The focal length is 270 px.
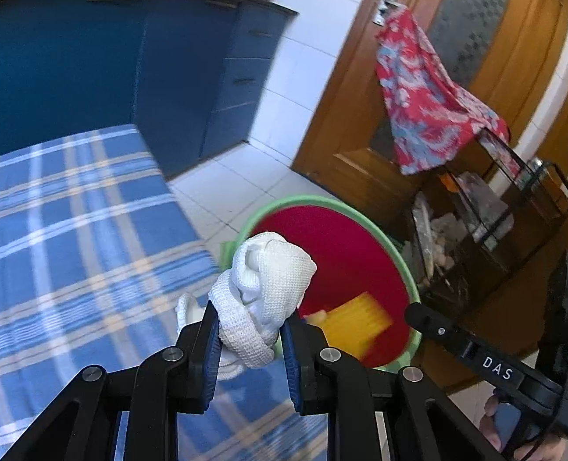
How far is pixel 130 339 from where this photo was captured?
154 mm

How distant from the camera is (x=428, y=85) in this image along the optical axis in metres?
0.762

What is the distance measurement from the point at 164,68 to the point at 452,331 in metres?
0.865

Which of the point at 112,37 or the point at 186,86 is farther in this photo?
the point at 186,86

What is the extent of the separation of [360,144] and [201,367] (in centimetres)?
125.2

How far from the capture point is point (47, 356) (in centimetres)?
11.5

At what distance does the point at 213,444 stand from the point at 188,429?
19mm

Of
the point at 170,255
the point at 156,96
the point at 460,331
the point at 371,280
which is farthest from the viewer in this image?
the point at 156,96

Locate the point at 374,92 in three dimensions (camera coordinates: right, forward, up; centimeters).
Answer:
(40.3, 100.8, 58.8)

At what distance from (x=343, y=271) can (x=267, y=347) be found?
1.133 feet

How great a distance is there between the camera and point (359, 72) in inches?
38.79

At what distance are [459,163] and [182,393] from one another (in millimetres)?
1051

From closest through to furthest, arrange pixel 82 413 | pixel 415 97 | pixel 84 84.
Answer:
pixel 82 413 → pixel 84 84 → pixel 415 97

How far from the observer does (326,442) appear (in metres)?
0.150

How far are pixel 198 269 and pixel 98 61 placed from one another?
1.978ft

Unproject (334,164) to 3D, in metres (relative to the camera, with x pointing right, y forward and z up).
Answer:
(0.250, 1.293, 0.325)

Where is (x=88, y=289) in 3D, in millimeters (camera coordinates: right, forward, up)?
(-146, 161, -46)

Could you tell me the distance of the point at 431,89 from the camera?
2.483 feet

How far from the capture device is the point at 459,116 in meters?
0.668

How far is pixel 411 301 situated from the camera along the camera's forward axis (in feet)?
1.044

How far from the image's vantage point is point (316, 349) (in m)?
0.080

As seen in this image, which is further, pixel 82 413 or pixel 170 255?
pixel 170 255

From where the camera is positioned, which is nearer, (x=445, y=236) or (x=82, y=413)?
(x=82, y=413)
